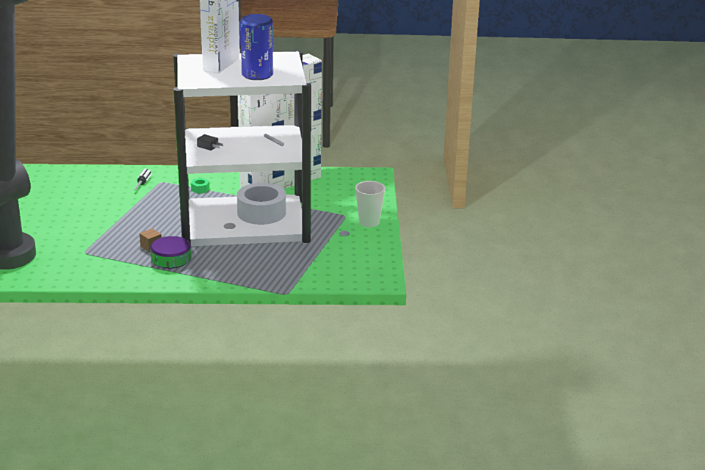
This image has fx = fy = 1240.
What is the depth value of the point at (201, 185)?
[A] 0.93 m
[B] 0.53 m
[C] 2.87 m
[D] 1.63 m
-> [C] 2.87 m
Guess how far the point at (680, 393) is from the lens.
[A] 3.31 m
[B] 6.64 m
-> [A] 3.31 m
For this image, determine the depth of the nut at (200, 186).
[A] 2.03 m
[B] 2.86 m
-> [B] 2.86 m
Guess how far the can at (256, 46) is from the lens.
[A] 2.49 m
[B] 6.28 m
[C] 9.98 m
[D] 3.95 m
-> [A] 2.49 m
